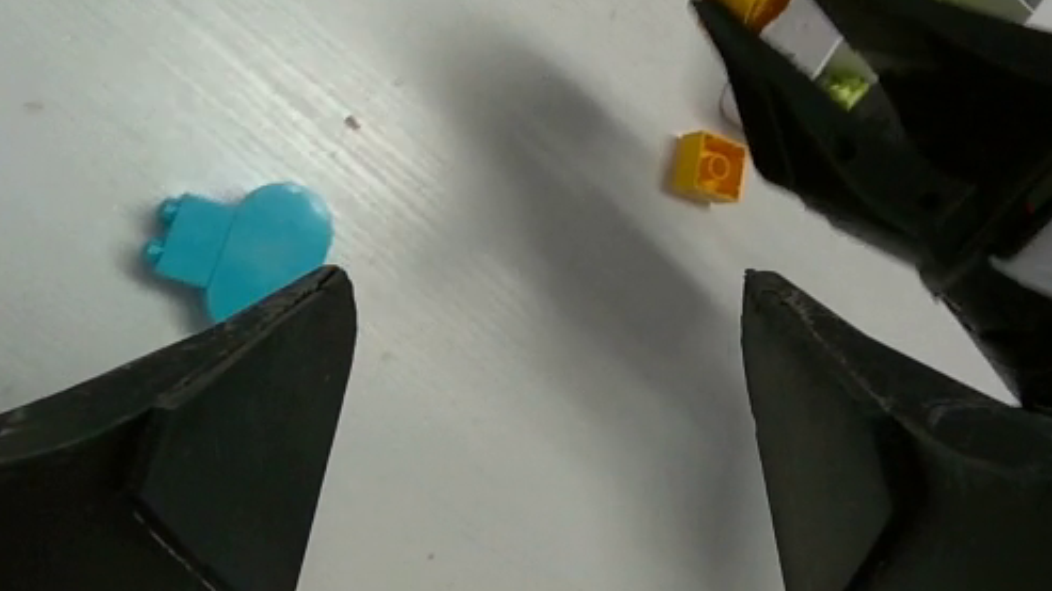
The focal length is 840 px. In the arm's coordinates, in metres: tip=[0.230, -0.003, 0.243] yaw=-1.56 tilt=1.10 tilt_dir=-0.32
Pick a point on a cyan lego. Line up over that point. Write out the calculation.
Cyan lego: at (237, 250)
Spot straight below the gripper: (260, 288)
Error right in the picture ≈ -0.016 m
Error up in the picture ≈ 0.014 m
Picture right, in the arm's axes = (cos(yaw), sin(yaw)) = (cos(-1.56), sin(-1.56)) = (0.011, -1.000)
Picture up, in the arm's axes = (-sin(yaw), cos(yaw)) = (1.000, 0.011)
Move = error right × picture right + error up × picture up = -0.016 × (0.011, -1.000) + 0.014 × (1.000, 0.011) = (0.014, 0.016) m
Goal = tip + move = (0.230, -0.003) + (0.014, 0.016) = (0.244, 0.013) m
Length of the move = √(0.014² + 0.016²) = 0.021 m
Lined up already (within 0.02 m)? 0.021 ≥ 0.02, so no
